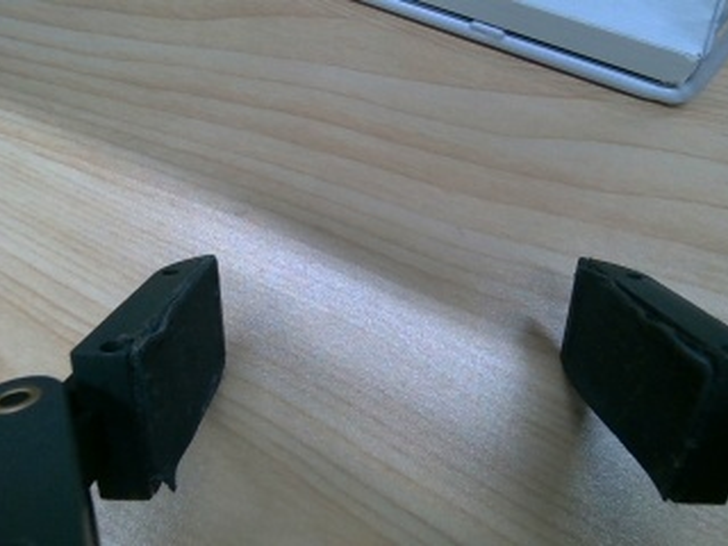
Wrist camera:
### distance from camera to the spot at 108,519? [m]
Approx. 0.086 meters

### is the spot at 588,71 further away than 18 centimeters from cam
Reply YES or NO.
NO

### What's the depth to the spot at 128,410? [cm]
Approx. 6.2 centimeters

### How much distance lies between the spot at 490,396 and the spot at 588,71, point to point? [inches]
Approx. 3.9 inches

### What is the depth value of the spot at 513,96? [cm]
Approx. 14.1 centimeters

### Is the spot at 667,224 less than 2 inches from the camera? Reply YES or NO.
NO

